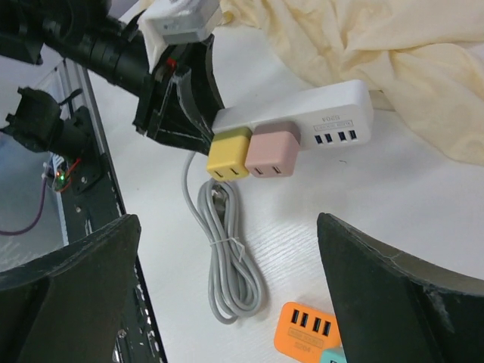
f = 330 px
[request] If the photo were flipped horizontally, which side would the white power strip at <330, 111> be on, right or left?
[reply] Left.
[request] When the orange power strip at <308, 334> is pulled away from the yellow plug at <230, 144>, which side of the orange power strip at <308, 334> goes last, left or right?
[reply] Left.
[request] If a scanner bar swept this photo starting at its right side, which would it pass over later, the yellow plug at <230, 144> or the orange power strip at <308, 334>?
[reply] The yellow plug.
